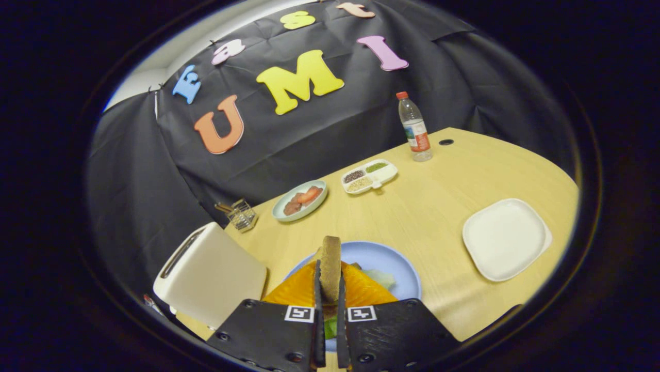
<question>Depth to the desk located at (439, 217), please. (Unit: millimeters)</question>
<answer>Around 244 mm</answer>
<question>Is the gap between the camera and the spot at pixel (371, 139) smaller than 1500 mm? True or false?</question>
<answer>True</answer>
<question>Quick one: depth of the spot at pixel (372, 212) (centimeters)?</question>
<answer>Around 34.4 cm</answer>
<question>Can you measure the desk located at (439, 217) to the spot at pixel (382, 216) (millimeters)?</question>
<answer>Around 113 mm</answer>
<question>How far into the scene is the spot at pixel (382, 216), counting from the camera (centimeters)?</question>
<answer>Around 31.7 cm</answer>
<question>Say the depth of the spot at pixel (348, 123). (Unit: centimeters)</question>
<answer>Around 70.0 cm</answer>
